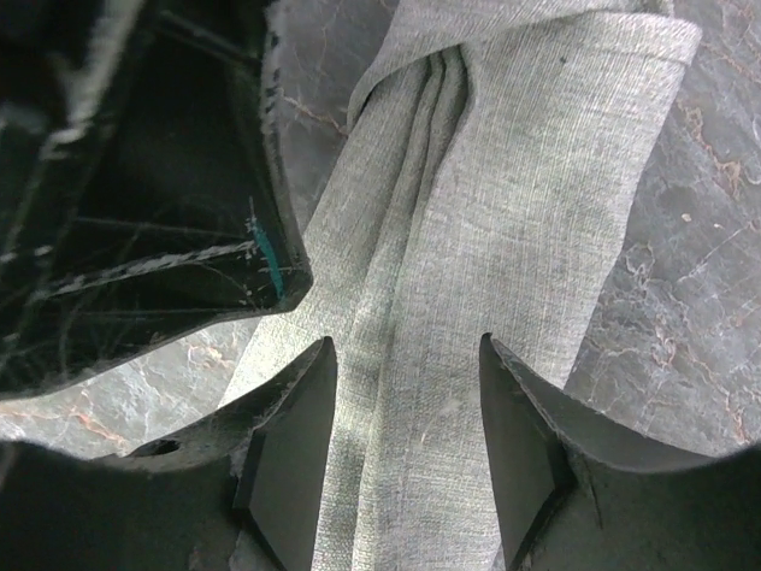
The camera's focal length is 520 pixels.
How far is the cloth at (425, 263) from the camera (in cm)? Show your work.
True size ≈ 9.4 cm
Endpoints: (313, 219), (585, 327)
Size in pixels = √((585 - 313)² + (327 - 219)²) = 293 px
Distance = focal length · true size / size in pixels = 520 · 9.4 / 293 = 16.7 cm
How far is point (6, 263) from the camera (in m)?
0.061
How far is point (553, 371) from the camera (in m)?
0.169
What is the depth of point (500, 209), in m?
0.160
